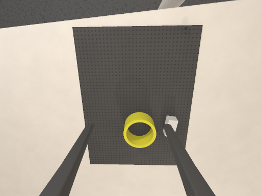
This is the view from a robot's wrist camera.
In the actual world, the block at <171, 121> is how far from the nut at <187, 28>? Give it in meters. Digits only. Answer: 0.243
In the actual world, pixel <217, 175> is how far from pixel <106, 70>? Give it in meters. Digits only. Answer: 0.526
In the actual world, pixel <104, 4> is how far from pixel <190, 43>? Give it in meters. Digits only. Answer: 1.023
